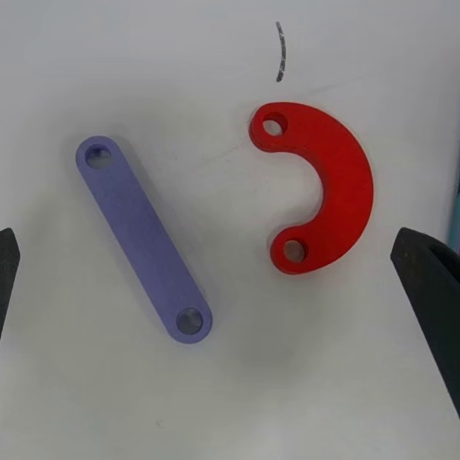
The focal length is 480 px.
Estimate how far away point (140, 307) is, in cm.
18.8
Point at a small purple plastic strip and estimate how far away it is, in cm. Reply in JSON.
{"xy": [143, 238], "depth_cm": 18.3}
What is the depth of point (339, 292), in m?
0.194
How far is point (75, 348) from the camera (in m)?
0.186
